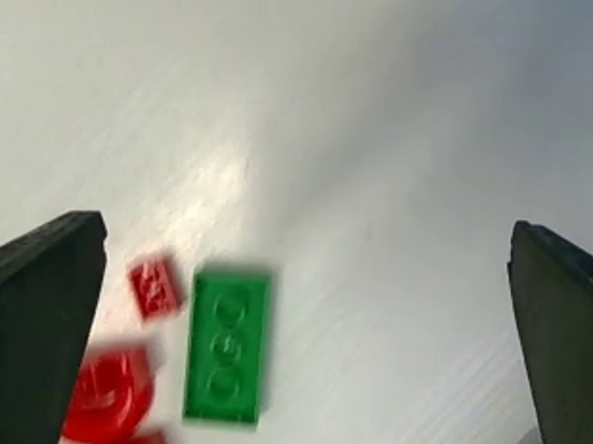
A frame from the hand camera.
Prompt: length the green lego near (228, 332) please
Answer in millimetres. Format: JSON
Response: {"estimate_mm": 62}

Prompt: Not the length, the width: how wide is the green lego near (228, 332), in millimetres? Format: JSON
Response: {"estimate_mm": 31}

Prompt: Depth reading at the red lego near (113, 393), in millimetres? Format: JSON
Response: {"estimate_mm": 306}

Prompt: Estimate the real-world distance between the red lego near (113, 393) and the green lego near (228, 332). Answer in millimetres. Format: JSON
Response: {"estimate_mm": 52}

